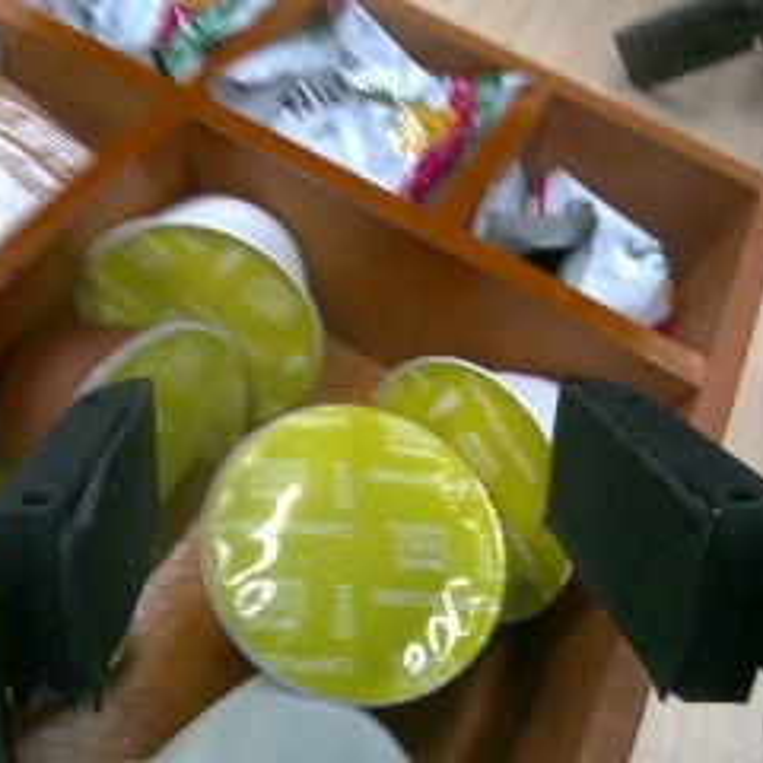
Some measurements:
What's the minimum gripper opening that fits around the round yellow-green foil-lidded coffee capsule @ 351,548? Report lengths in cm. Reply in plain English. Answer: The round yellow-green foil-lidded coffee capsule @ 351,548 is roughly 5.1 centimetres across.
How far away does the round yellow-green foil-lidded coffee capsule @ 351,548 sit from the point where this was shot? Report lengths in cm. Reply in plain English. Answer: The camera is separated from the round yellow-green foil-lidded coffee capsule @ 351,548 by 11.3 centimetres.
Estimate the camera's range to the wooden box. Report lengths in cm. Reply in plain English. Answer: The wooden box sits 15.1 centimetres from the camera.
